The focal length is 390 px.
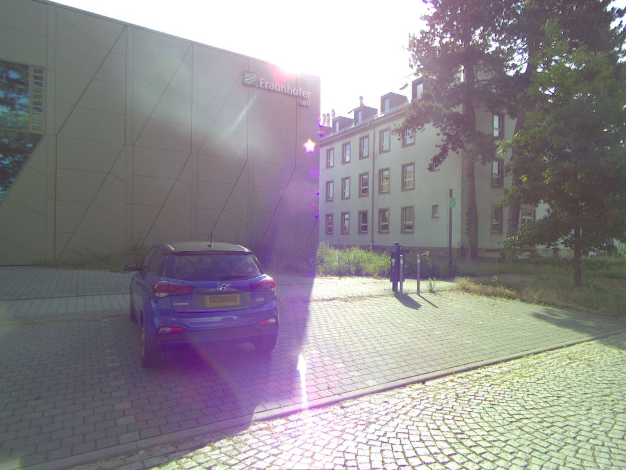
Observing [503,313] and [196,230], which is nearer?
[503,313]

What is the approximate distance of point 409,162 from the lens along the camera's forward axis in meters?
32.0

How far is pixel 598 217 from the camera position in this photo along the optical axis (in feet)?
34.7

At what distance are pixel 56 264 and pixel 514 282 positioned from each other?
1550cm

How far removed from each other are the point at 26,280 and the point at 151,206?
22.8 feet

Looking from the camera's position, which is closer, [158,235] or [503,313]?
[503,313]

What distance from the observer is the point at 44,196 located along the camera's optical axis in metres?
15.0

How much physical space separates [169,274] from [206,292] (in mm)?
479

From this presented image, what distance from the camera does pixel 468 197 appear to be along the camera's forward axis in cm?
2357

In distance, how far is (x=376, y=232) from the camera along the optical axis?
35.1 meters

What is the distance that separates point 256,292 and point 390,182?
30025 mm

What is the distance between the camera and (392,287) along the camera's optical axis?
37.4 feet

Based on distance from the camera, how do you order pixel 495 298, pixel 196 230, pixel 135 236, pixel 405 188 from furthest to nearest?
pixel 405 188, pixel 196 230, pixel 135 236, pixel 495 298

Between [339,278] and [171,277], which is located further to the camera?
[339,278]

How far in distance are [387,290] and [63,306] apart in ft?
25.6

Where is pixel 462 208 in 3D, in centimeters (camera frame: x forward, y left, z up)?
(2762, -1071, 184)

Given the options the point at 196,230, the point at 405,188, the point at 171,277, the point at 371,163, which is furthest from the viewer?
the point at 371,163

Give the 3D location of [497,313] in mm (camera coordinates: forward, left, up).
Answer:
(8272, -3981, -1622)

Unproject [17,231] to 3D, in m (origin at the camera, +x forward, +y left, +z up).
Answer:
(14.53, 11.14, 0.11)

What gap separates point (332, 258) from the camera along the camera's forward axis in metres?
15.9

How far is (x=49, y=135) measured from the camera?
1503 centimetres

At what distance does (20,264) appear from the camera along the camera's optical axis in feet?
45.8

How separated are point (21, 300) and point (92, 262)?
704 centimetres
